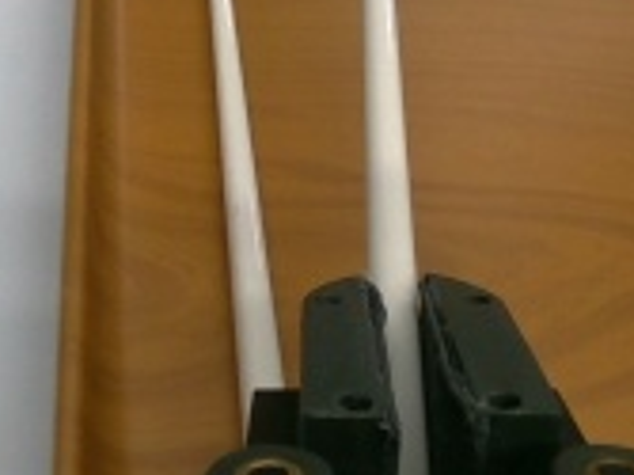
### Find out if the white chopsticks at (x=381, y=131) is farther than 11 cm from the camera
Yes.

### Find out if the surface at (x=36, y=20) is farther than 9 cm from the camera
Yes.

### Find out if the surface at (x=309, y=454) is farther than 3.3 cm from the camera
Yes.

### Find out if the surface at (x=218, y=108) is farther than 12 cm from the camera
Yes.

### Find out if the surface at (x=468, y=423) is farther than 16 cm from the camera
No.

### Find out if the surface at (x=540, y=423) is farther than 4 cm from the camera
Yes.

